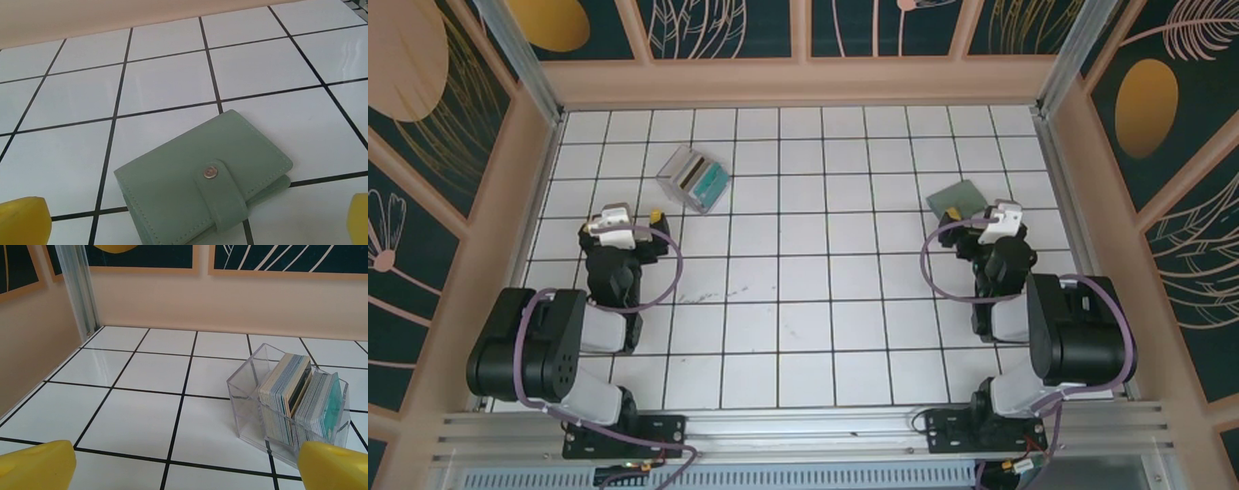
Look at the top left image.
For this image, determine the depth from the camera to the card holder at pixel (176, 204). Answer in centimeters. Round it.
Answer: 20 cm
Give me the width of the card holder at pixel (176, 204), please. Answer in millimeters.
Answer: 111 mm
